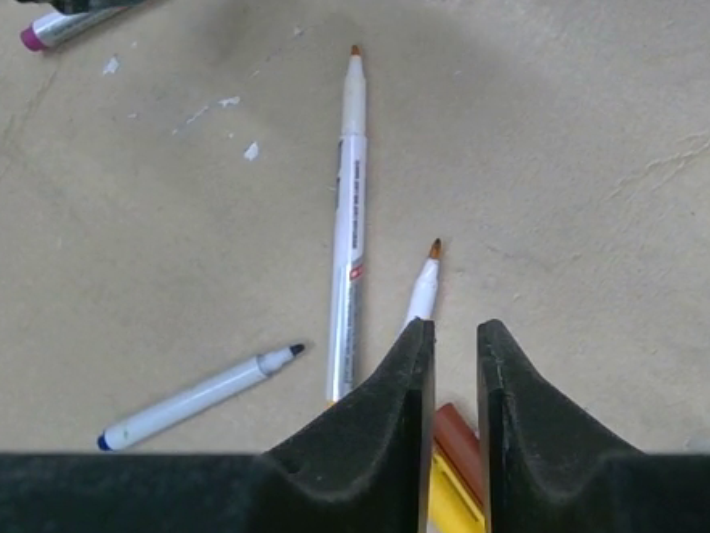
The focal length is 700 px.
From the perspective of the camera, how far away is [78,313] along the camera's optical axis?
0.289 meters

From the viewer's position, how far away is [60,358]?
0.291 metres

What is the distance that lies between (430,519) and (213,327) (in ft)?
0.346

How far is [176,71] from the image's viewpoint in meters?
0.281

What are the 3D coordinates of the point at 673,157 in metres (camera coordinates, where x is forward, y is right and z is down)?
(0.218, 0.106, -0.036)

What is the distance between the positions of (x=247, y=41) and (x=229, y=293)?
9.6 centimetres

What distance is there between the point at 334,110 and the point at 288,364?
0.309 ft

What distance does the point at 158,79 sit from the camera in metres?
0.283

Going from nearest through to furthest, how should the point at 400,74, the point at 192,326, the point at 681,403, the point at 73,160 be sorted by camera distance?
1. the point at 681,403
2. the point at 400,74
3. the point at 192,326
4. the point at 73,160

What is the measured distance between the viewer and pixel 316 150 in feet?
0.852

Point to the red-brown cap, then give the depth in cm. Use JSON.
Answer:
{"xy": [459, 440], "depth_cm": 22.8}

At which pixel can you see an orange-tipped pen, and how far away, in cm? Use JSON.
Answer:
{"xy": [350, 221], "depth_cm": 24.9}

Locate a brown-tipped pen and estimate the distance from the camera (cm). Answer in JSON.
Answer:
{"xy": [422, 287], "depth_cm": 24.1}

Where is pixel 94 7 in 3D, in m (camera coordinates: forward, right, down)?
(0.188, -0.066, -0.066)

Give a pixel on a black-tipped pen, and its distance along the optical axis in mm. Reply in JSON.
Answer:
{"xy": [197, 396], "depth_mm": 264}

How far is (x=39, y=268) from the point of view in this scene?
0.296 m

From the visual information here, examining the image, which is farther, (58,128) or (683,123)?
(58,128)

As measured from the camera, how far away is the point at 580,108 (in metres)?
0.229

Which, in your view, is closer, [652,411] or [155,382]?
[652,411]

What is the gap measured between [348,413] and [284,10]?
20.9 centimetres

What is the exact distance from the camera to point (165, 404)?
26.9cm
